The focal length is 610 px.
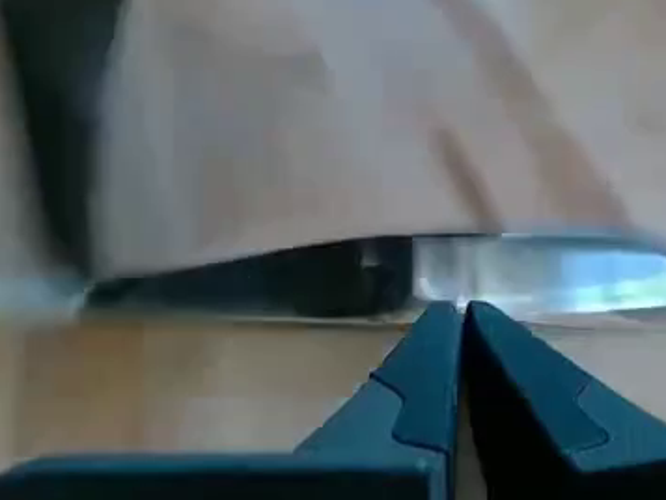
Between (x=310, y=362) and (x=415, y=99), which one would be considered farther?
(x=415, y=99)

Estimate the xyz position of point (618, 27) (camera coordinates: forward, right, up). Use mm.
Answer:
(133, 68, 53)

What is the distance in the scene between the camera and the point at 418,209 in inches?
5.03

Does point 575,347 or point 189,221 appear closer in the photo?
point 575,347

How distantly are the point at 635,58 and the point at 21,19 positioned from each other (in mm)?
123

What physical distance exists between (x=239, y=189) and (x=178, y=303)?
0.099 feet

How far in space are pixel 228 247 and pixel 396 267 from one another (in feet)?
0.132

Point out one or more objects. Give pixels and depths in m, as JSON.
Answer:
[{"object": "blade", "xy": [562, 271], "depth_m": 0.110}]

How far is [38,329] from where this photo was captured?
5.77 inches

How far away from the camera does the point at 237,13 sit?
0.598 ft

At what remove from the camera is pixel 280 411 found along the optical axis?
116 mm

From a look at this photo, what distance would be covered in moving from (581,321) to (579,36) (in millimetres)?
73

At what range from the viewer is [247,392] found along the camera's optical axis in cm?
12.1

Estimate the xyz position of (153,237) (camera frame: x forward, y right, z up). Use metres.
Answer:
(0.149, -0.042, 0.003)

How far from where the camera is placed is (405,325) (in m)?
0.116

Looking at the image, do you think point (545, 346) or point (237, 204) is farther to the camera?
point (237, 204)

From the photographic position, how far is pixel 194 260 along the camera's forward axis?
141mm

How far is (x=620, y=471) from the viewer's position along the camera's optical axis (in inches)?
1.94
